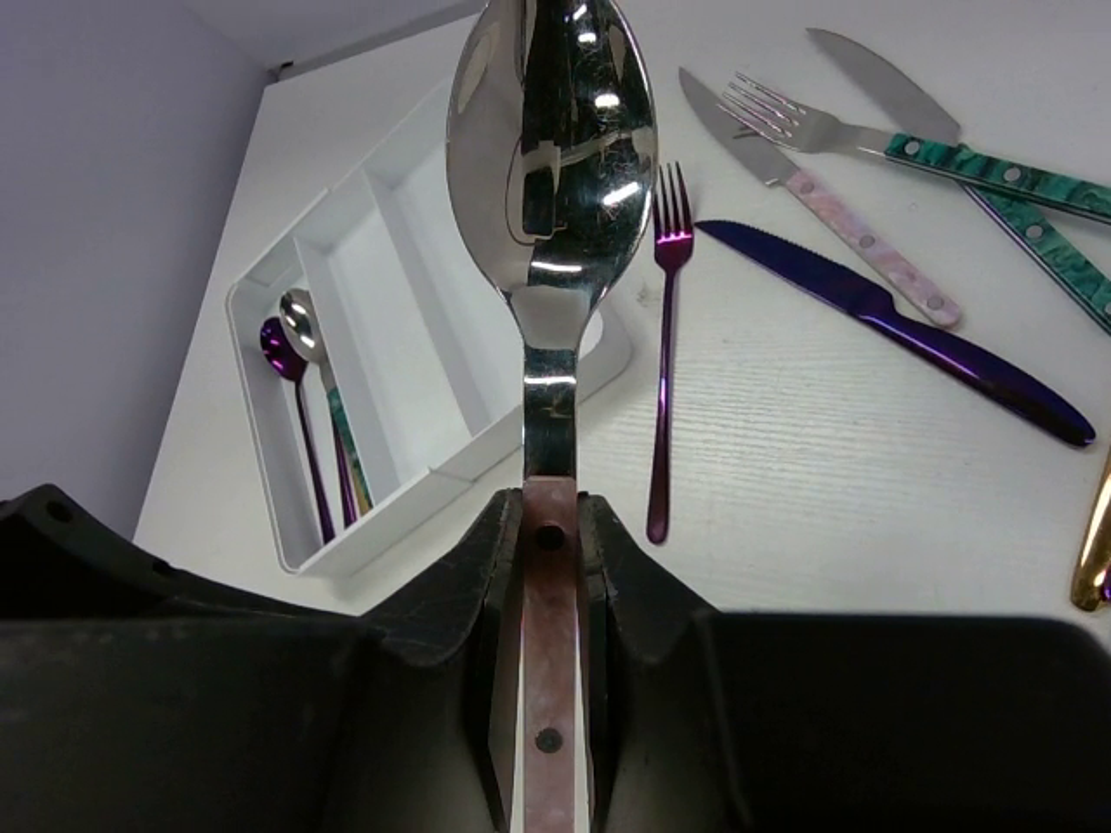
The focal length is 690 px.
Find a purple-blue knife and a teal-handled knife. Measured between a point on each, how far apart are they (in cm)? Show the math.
Purple-blue knife: at (830, 282), depth ≈ 33.7 cm
Teal-handled knife: at (874, 73), depth ≈ 35.5 cm
Difference in the image plane ≈ 11.7 cm
Depth difference = 35.5 - 33.7 = 1.8 cm
Straight-line distance = √(difference in the image plane² + depth difference²) = √(11.7² + 1.8²) = 11.8 cm
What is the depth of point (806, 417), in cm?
33.0
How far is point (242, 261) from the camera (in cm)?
64.0
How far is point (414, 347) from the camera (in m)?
0.480
